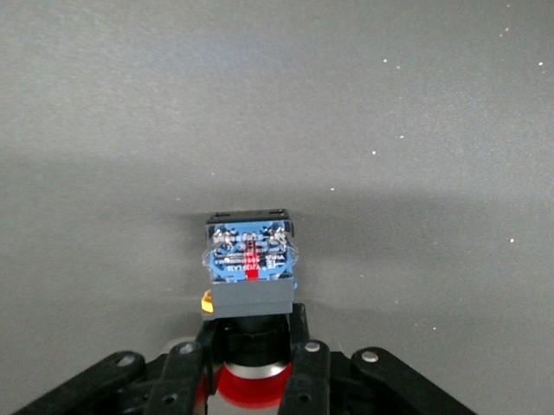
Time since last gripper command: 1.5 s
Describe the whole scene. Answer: A black gripper reaches in from the bottom edge, with a small blue, grey and black component between or just beyond its fingers. A round red and silver part sits between the fingers, near the bottom of the view. The rest of the scene is a plain grey surface with a few small white specks.
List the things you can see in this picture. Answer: There is a small blue, grey and black component with a clear cover, black gripper fingers, a red and silver round part, and a plain grey surface.
For this photo, is point (49, 35) or point (109, 332) closer to the camera? Answer: point (49, 35)
how far away is the point at (254, 393) from the camera in this shot Answer: about 5.3 in
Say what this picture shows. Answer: The picture shows a small blue component with a clear cover and a grey base at the end of a black gripper, against a grey surface.
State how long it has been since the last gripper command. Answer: It has been 1.5 s since the last gripper command.
